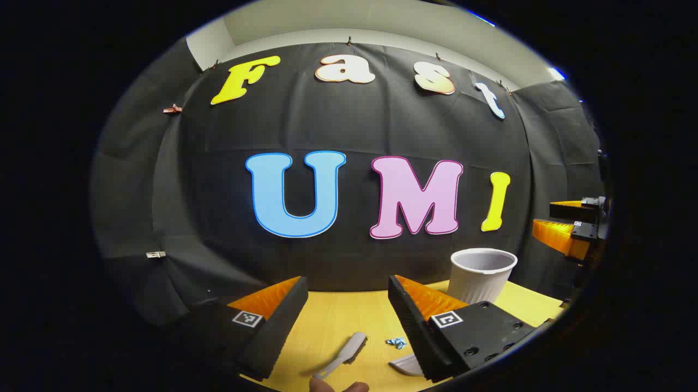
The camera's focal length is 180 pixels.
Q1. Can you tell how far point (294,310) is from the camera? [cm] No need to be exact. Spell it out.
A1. ten centimetres

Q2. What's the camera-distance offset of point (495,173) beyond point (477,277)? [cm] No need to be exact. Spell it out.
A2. twenty-five centimetres

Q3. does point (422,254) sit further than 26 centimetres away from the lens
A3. yes

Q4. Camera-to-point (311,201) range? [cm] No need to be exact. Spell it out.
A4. fifty-four centimetres

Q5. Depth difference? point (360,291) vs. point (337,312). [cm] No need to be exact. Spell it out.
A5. twelve centimetres

